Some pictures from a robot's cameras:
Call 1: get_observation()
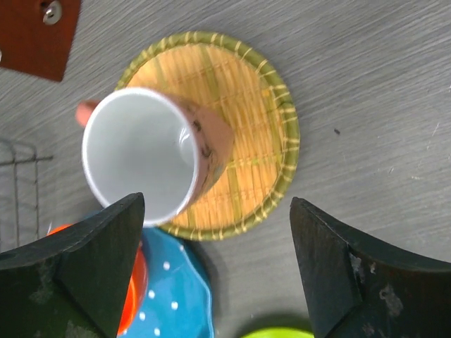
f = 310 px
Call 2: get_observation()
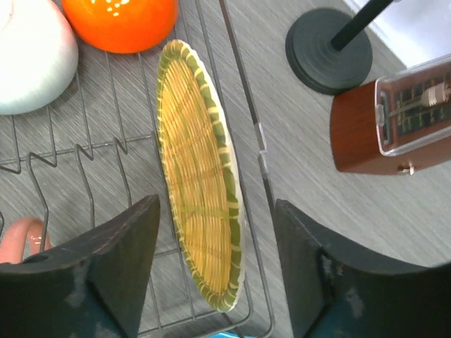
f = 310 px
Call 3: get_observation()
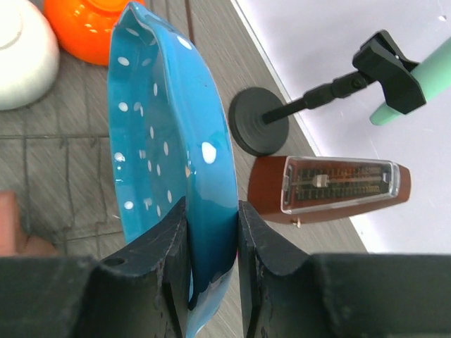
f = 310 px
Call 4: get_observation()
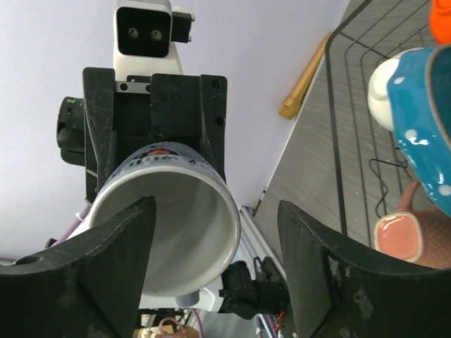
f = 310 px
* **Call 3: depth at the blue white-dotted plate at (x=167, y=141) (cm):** 20.2
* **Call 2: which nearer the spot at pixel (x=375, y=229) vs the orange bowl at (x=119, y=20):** orange bowl at (x=119, y=20)
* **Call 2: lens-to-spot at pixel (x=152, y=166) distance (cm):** 30.5
